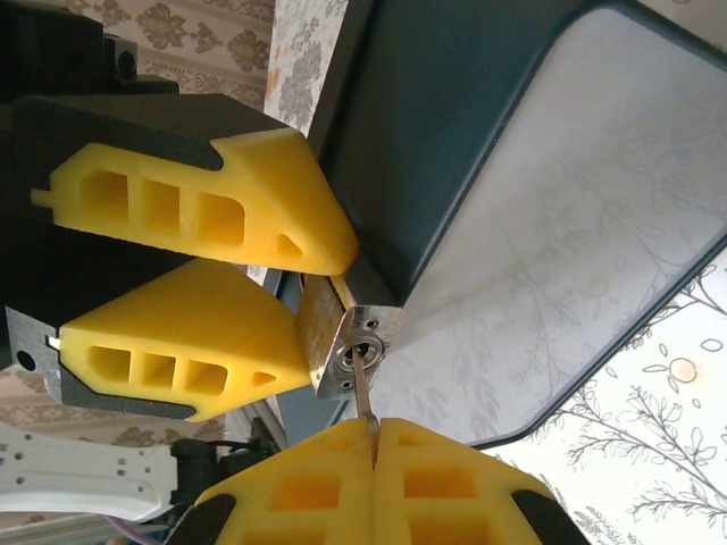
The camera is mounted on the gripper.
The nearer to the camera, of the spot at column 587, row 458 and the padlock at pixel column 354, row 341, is the padlock at pixel column 354, row 341.
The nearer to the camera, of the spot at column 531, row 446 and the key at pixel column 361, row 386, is the key at pixel column 361, row 386.
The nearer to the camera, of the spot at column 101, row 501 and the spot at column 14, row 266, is the spot at column 14, row 266.
